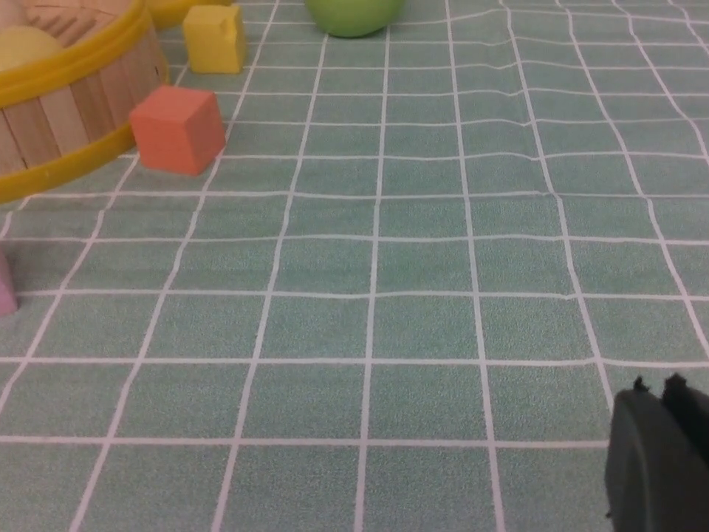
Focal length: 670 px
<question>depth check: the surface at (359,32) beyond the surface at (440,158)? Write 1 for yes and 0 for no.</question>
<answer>1</answer>
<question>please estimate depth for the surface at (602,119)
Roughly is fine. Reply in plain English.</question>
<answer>The surface at (602,119) is at a depth of 0.41 meters.</answer>
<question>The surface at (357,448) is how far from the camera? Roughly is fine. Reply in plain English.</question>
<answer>The camera sees the surface at (357,448) at a depth of 0.26 meters.</answer>
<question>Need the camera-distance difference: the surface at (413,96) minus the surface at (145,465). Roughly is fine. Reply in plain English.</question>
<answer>The depth of the surface at (413,96) minus the depth of the surface at (145,465) comes out to 0.20 meters.</answer>
